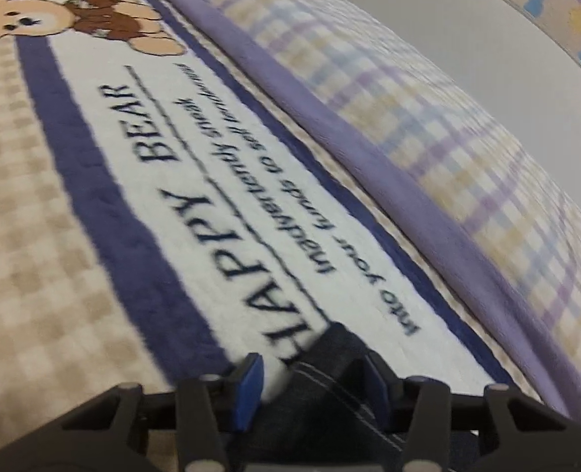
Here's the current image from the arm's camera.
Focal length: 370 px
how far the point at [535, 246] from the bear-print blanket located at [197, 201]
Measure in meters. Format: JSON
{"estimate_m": 0.263}

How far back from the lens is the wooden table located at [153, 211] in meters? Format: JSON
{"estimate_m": null}

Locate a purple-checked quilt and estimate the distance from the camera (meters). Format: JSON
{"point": [416, 98], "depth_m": 0.331}

